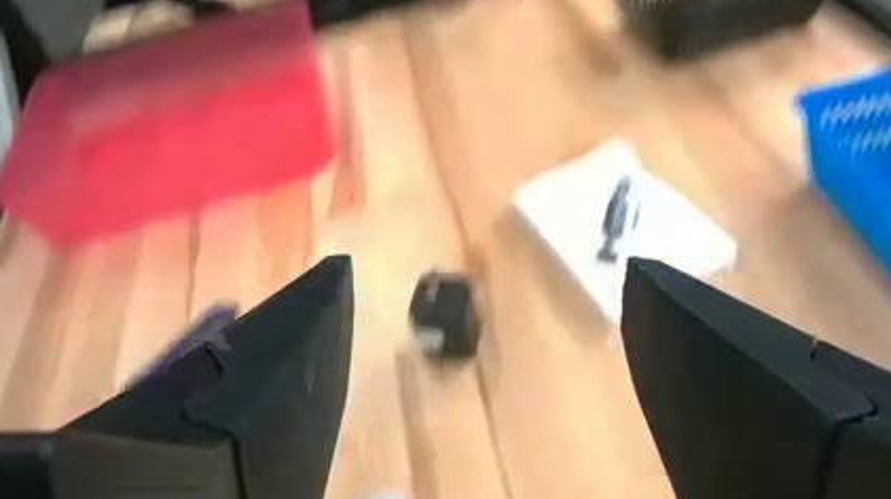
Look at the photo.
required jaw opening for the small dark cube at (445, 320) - 0.035 meters
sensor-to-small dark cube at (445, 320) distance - 0.366 meters
